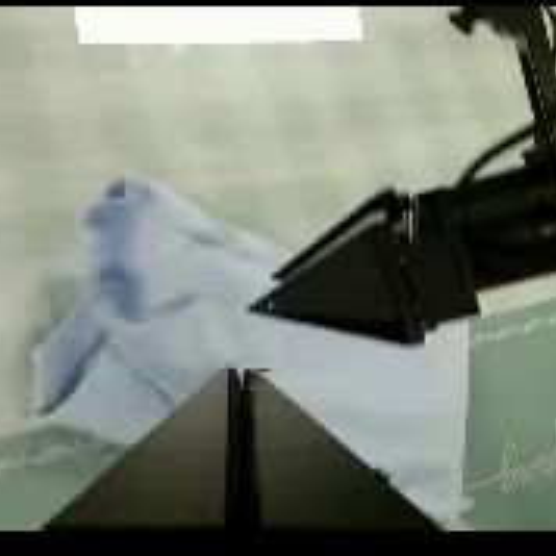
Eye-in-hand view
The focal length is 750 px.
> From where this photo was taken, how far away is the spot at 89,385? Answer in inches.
19.8
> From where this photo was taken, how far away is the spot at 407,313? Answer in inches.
13.6
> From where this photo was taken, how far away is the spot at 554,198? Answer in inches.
13.2
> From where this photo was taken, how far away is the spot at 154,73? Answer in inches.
23.8
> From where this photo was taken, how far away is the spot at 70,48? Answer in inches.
22.7
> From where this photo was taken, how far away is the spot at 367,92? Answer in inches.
27.5
